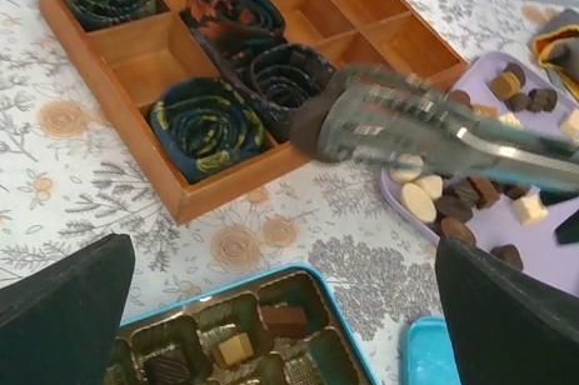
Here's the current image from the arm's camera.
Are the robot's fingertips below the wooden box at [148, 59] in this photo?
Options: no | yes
yes

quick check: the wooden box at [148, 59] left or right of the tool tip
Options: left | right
left

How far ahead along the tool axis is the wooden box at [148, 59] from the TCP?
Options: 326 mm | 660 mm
326 mm

